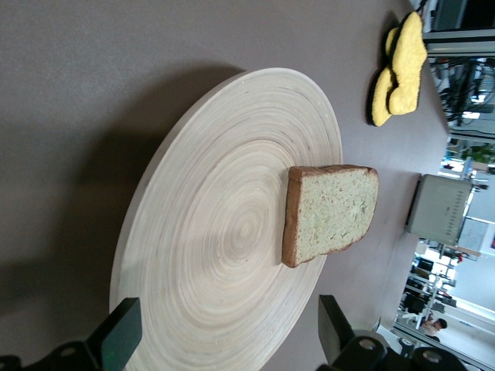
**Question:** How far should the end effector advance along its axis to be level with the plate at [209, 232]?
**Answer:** 0.090 m

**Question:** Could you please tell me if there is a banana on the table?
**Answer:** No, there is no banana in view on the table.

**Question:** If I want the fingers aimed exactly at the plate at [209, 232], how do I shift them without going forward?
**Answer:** left by 0.024 m and up by 0.018 m

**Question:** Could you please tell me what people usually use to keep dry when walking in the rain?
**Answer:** An umbrella or raincoat

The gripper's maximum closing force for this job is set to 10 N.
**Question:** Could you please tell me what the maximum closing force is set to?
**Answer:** The maximum closing force is set to 10 N.

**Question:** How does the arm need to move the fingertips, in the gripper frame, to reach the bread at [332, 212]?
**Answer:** right by 0.108 m, up by 0.017 m and forward by 0.194 m

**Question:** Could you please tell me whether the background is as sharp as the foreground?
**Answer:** No, it's blurrier

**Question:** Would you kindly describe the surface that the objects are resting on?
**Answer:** They are resting on a plain, greyish-brown tabletop.

